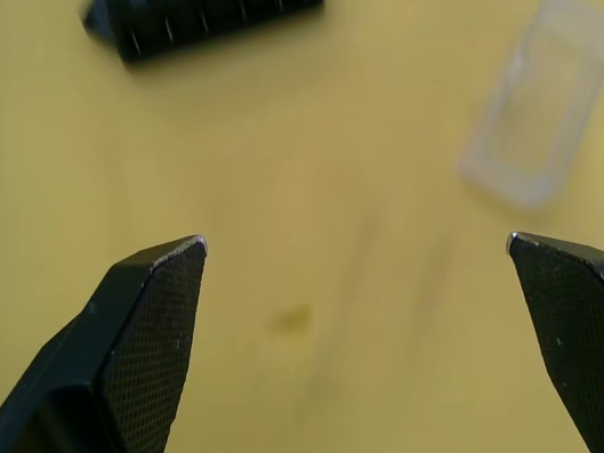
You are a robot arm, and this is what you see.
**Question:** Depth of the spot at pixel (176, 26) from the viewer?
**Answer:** approx. 17.9 centimeters

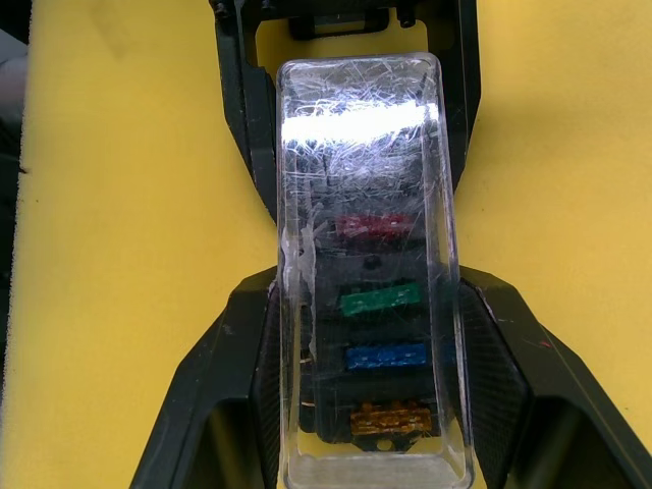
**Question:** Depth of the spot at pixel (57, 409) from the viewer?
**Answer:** approx. 13.0 centimeters

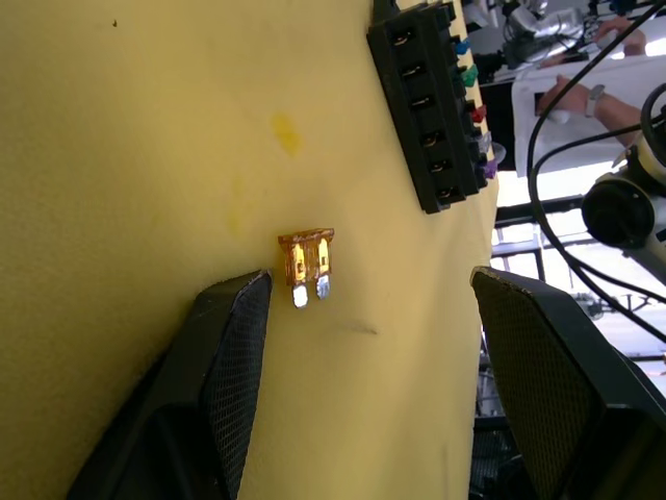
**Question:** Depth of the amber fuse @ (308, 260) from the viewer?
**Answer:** approx. 10.2 centimeters

